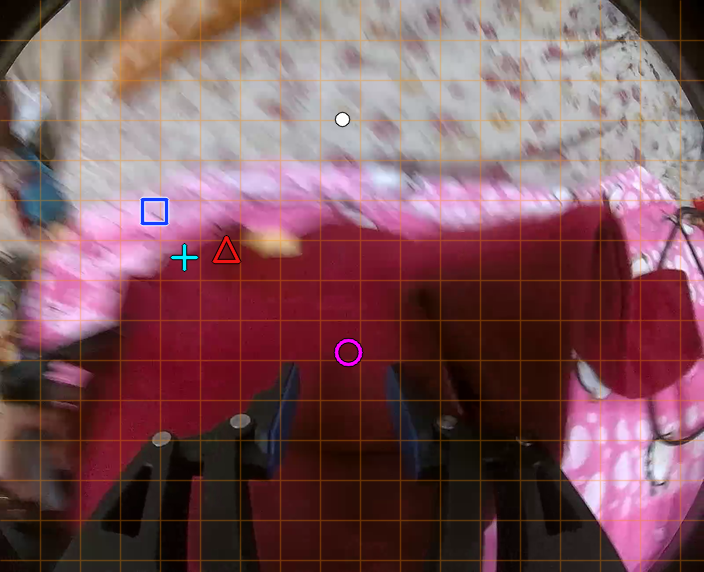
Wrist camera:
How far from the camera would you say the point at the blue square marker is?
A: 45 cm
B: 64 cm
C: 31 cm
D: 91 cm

C: 31 cm

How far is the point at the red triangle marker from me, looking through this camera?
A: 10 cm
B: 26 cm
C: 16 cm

B: 26 cm

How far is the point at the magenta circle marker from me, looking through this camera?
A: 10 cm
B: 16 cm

B: 16 cm

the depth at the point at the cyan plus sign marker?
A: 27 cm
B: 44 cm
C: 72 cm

A: 27 cm

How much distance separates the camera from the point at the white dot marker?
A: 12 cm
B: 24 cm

B: 24 cm

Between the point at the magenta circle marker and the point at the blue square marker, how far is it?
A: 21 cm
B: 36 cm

B: 36 cm

